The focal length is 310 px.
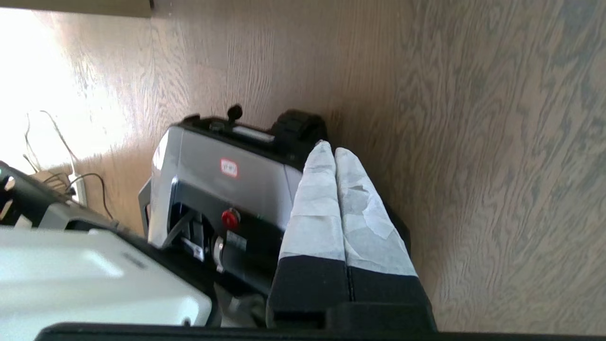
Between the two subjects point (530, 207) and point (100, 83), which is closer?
point (530, 207)

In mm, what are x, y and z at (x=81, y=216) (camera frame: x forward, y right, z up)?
(412, -305, -61)

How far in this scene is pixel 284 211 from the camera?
41.6 centimetres

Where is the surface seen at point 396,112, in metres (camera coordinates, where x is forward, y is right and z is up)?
(0.553, 0.167, 0.107)

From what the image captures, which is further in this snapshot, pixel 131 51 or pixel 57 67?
pixel 57 67

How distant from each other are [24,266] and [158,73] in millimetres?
721

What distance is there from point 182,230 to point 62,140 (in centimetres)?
116.4

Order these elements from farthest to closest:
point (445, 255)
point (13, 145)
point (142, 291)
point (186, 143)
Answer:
point (13, 145) > point (445, 255) > point (186, 143) > point (142, 291)

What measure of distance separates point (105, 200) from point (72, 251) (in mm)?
1236

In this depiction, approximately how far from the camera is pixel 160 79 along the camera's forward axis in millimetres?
857

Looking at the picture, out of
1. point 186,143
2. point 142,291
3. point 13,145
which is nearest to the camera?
point 142,291

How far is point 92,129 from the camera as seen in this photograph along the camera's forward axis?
1.175m

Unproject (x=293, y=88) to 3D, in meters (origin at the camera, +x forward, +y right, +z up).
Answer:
(0.647, -0.024, 0.177)

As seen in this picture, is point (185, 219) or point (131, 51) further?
point (131, 51)

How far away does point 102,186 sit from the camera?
4.317 feet

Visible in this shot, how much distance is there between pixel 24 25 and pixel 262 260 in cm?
139.8

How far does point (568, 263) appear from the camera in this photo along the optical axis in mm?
492

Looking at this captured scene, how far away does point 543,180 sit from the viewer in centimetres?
47.0

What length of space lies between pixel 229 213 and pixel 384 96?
33.9 centimetres

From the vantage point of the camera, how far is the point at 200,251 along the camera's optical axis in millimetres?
633

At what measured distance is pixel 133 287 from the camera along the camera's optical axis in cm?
28.8

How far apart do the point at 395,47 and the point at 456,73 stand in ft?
0.356

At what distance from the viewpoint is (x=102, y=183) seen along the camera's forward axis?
1303mm
